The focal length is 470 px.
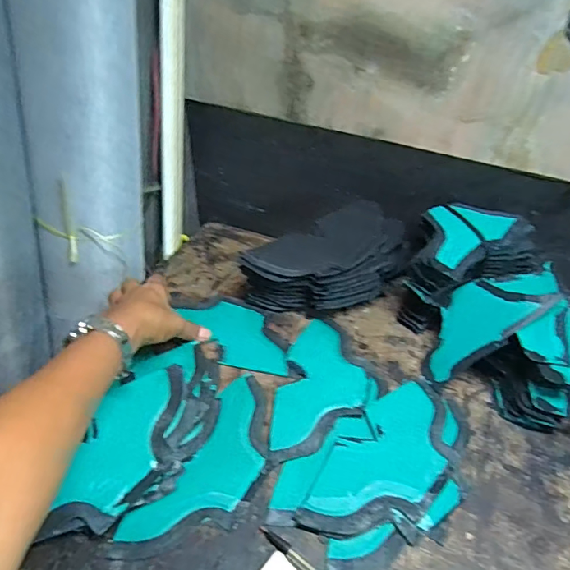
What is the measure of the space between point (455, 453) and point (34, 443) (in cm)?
34.3

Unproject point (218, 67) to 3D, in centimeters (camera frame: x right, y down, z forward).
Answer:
(-9.0, -29.2, 64.5)

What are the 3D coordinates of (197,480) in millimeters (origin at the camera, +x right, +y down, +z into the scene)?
(-75, 168, 400)

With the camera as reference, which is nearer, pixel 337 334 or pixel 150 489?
pixel 150 489

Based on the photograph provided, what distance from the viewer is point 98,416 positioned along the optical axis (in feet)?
1.355

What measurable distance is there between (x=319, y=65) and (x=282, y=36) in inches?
2.18

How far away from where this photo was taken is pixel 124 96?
49.5cm

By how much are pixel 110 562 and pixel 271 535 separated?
0.404ft

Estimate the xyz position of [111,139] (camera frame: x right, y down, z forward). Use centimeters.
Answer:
(-18.1, -15.1, 49.7)

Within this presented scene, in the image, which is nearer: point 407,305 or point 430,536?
point 430,536

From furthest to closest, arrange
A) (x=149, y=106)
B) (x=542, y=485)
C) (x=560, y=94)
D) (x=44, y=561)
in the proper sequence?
(x=149, y=106) → (x=560, y=94) → (x=542, y=485) → (x=44, y=561)

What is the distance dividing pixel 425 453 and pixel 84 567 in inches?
11.44

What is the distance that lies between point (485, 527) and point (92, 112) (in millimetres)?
521

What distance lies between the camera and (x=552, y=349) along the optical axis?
426mm

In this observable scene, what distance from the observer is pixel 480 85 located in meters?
0.509

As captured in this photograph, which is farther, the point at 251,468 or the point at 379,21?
the point at 379,21

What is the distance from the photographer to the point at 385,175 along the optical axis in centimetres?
61.8

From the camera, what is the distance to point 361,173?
631 millimetres

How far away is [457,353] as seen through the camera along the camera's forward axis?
1.563 ft

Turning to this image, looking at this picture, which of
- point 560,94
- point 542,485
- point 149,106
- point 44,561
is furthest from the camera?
point 149,106

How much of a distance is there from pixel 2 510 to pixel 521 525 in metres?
0.378

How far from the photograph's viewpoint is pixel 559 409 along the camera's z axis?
42.7 cm

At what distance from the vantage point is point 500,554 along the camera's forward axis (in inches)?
14.35
